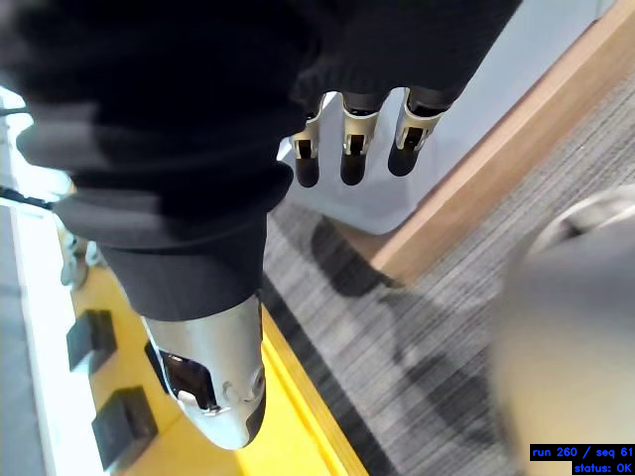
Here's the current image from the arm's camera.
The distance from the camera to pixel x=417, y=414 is 0.539 metres.
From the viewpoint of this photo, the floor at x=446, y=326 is 0.547 metres away.
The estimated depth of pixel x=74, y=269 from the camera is 0.798 metres.
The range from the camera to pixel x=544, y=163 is 0.527 metres.
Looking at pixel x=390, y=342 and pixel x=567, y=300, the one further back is pixel x=390, y=342.
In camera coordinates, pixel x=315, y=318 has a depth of 0.683 metres.
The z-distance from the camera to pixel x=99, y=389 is 0.654 metres.
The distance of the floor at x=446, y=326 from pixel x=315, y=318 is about 0.273 metres.
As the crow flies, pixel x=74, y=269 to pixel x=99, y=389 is 0.332 metres.
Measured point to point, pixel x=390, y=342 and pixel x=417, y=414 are 0.128 metres apart.
